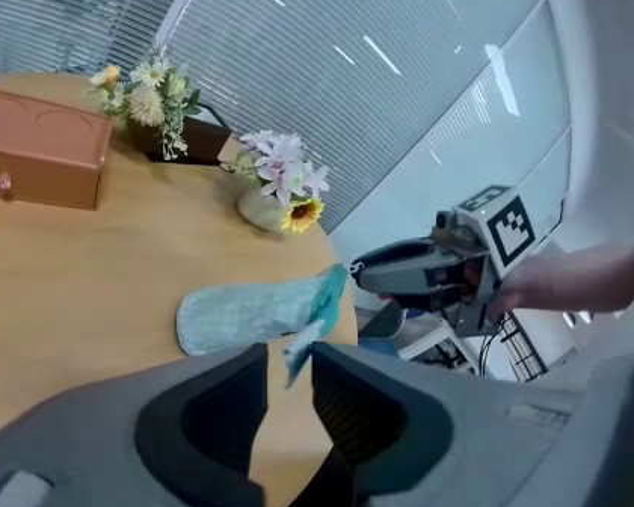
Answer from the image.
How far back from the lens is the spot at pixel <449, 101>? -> Approx. 894 mm.
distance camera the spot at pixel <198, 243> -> Approx. 332 mm.
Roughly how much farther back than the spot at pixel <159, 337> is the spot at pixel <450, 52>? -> Approx. 504 mm.
